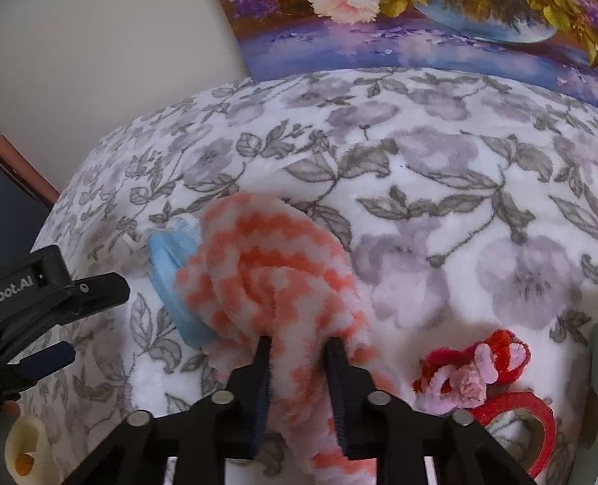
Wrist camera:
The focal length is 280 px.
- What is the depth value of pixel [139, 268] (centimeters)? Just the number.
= 22
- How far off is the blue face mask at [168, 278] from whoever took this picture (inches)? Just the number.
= 6
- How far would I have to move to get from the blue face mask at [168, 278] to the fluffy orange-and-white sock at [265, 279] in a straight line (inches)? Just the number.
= 3
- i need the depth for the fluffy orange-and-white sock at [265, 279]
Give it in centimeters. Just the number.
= 12
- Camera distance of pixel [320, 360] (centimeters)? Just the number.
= 10
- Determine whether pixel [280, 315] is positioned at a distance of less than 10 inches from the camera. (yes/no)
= yes
